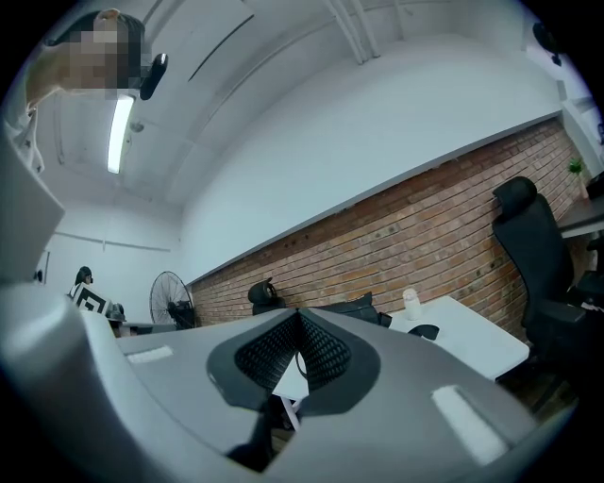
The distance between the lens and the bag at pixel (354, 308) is 480mm.
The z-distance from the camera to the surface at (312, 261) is 973mm.
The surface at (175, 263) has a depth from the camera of 2089mm.
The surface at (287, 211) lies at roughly 970mm from the camera.
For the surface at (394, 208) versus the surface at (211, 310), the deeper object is the surface at (211, 310).
